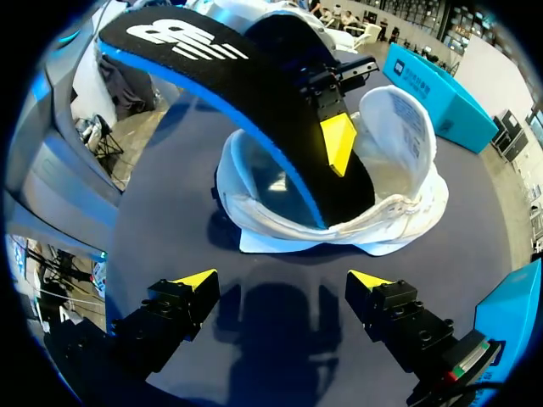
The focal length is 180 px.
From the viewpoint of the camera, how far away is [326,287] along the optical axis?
0.574 feet

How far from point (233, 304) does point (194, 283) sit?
10.4 cm

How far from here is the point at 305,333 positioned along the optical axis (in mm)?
154

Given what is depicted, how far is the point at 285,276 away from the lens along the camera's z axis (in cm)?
18.0

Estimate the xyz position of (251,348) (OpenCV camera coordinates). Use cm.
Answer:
(-3.4, 14.9, 14.5)

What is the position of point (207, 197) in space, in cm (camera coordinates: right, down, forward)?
(-9.9, -1.5, 21.8)

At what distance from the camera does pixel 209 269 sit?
7.08 inches

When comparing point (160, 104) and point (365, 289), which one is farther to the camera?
point (160, 104)

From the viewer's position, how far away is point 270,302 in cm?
16.8

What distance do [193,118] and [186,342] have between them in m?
0.375

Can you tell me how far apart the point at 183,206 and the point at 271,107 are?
192mm

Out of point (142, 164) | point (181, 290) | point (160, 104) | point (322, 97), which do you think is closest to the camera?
point (181, 290)

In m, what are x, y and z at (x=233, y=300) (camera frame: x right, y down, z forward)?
(-0.053, 0.099, 0.168)

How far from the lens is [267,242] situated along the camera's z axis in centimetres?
18.4

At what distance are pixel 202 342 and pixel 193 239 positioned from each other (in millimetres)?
125

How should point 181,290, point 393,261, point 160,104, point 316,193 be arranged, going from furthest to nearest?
point 160,104
point 393,261
point 316,193
point 181,290

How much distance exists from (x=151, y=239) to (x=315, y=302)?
8.73 inches

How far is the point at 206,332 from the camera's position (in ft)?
0.491

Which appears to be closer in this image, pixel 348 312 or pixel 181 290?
pixel 181 290

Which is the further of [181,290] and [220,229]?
[220,229]

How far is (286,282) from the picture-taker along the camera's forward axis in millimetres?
177

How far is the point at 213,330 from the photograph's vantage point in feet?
0.498

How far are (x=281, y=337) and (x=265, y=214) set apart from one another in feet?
0.446
